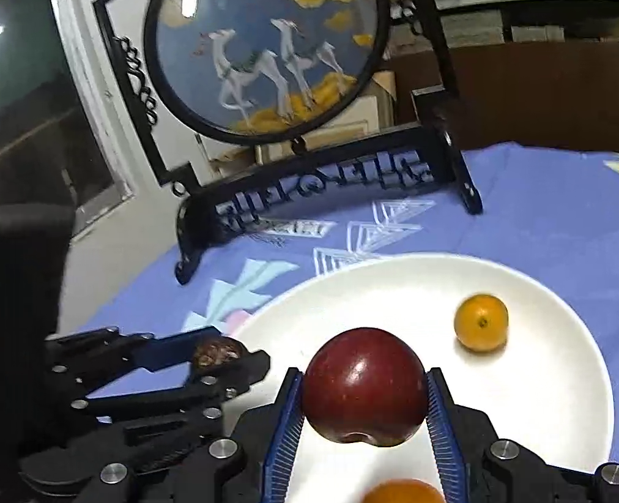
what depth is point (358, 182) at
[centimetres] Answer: approx. 46.6 cm
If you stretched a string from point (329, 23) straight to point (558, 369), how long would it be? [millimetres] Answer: approx. 401 mm
